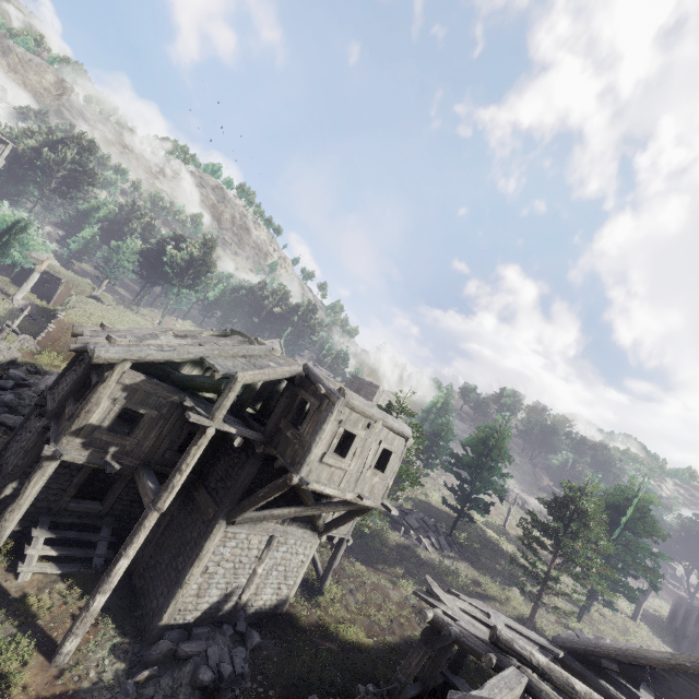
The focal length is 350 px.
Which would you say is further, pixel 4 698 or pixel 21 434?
pixel 21 434

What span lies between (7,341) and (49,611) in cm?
2042

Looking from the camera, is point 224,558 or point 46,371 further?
point 46,371

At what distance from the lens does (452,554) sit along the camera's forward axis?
86.6ft

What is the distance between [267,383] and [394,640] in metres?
13.4

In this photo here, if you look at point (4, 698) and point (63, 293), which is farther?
point (63, 293)

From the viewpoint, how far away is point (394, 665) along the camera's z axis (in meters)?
13.4

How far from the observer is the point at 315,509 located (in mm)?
12781

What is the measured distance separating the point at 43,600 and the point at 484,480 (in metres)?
26.7

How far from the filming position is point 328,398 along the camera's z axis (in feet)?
37.6

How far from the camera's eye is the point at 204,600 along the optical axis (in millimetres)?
11953

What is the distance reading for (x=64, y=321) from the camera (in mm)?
24953

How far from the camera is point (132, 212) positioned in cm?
6744

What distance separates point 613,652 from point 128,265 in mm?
65478

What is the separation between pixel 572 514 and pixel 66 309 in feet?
123

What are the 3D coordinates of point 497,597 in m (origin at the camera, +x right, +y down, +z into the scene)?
(9.65, 16.20, 22.78)

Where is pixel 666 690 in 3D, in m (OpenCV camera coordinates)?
(11.91, 12.81, 13.12)

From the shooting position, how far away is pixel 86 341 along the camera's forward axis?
480 inches

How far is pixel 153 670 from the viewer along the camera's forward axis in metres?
10.0

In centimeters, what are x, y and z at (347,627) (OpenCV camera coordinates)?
(-7, 1179, 1482)

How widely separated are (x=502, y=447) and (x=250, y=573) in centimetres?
2196

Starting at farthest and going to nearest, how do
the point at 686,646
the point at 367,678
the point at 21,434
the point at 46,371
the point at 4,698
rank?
the point at 686,646 > the point at 46,371 > the point at 21,434 > the point at 367,678 > the point at 4,698

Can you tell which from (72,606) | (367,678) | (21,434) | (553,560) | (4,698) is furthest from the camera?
(553,560)
